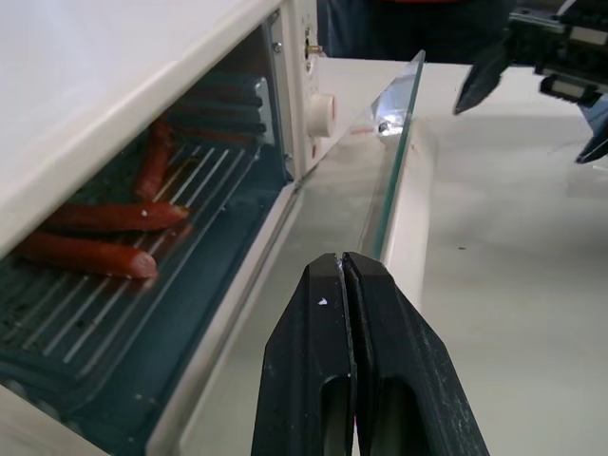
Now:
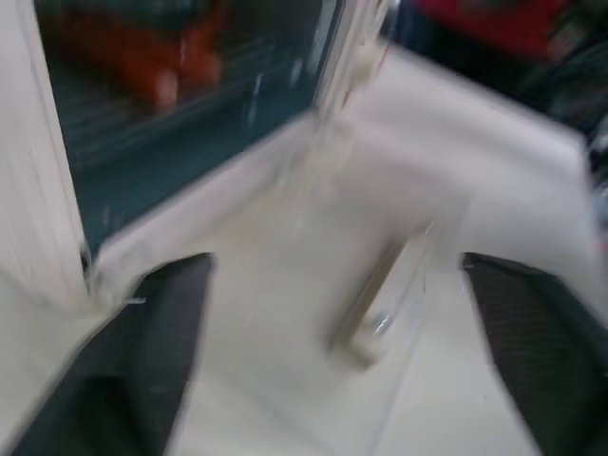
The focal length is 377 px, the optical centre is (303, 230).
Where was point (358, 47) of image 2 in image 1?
[305, 103]
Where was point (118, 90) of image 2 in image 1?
[101, 273]
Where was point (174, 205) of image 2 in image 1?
[197, 356]
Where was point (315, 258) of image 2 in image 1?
hidden
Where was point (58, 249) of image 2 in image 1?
out of view
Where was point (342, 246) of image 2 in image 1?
hidden
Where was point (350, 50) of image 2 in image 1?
[298, 112]
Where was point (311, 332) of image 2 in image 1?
hidden
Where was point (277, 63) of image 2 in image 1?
[235, 155]
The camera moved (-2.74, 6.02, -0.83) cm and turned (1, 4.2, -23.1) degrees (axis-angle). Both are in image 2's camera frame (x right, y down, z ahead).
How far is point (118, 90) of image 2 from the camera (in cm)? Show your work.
Same point in image 1: (101, 273)
Lens distortion: small
With the camera's turn undone = (101, 273) rotated by (-1, -4.2, 23.1) degrees = (62, 189)
Shift in y = 189 - 90 = 99 px
Pixels from centre = 189 - 230 = -41 px
Depth = (focal length * move down - pixels from centre * move ahead) / shift = (377 * 6.02 - (-41) * (-0.83)) / 99 = (2269.54 - 34.03) / 99 = 2235.51 / 99 = 22.6 cm
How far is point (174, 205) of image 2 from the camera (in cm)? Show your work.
Same point in image 1: (197, 356)
Lens distortion: small
With the camera's turn undone = (197, 356) rotated by (-1, -4.2, 23.1) degrees = (122, 308)
Shift in y = 308 - 205 = 103 px
Pixels from centre = 308 - 230 = 78 px
Depth = (focal length * move down - pixels from centre * move ahead) / shift = (377 * 6.02 - 78 * (-0.83)) / 103 = (2269.54 - (-64.74)) / 103 = 2334.28 / 103 = 22.7 cm
